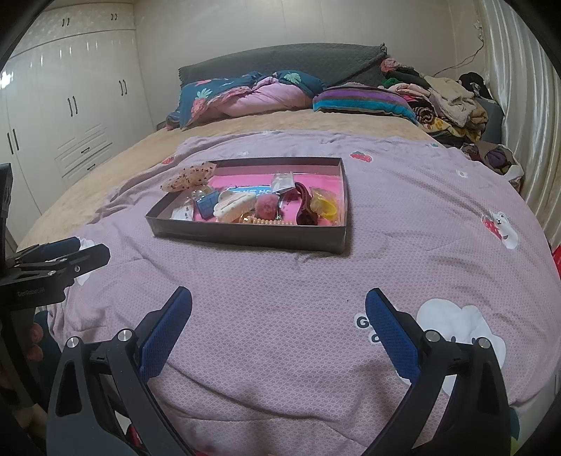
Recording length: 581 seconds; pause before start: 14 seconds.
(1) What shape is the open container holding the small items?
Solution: It is rectangular.
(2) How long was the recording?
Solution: 581 seconds
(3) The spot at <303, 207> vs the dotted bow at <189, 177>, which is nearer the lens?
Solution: The spot at <303, 207>.
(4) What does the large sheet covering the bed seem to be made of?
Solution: It seems to be made of soft woven fabric.
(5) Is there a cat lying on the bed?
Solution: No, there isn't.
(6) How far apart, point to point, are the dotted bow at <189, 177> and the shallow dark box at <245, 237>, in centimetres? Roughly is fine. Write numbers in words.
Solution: Eighteen centimetres.
